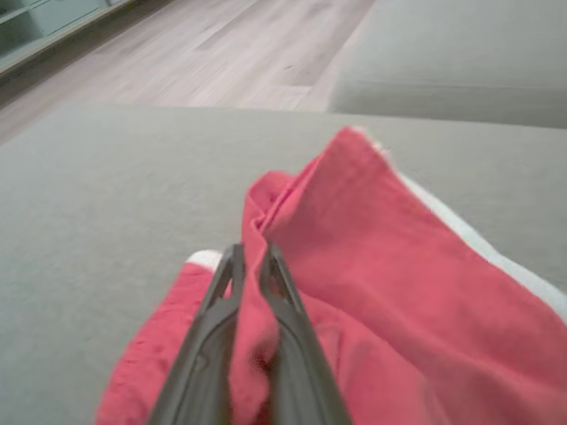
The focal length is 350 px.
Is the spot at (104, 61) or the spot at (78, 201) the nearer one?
The spot at (78, 201).
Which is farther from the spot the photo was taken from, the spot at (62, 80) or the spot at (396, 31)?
The spot at (62, 80).
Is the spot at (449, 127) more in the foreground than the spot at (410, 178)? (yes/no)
No.
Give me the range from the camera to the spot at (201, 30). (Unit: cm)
188.0 centimeters.
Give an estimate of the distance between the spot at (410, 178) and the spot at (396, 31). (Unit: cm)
37.4 centimeters.
